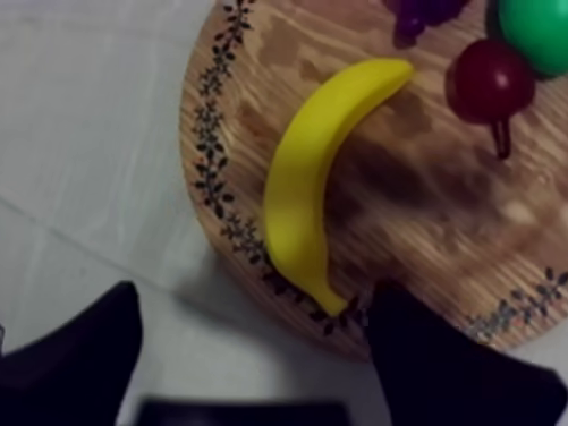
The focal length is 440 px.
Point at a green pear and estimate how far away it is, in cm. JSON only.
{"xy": [550, 30], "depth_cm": 18.2}
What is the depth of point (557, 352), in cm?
21.3
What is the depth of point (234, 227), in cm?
26.1
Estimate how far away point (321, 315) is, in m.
0.24
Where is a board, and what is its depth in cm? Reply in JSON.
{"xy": [559, 261], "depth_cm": 21.2}
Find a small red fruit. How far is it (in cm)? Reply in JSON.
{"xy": [491, 81], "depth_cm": 19.8}
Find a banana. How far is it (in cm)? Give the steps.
Position in the image: (315, 170)
Edges: (293, 285), (358, 63)
Apparent span = √((358 − 293)² + (285 − 63)²) = 231 px
True span ≈ 12.5 cm
Distance from the camera = focal length × true span / apparent span = 440 × 12.5 / 231 = 23.8 cm
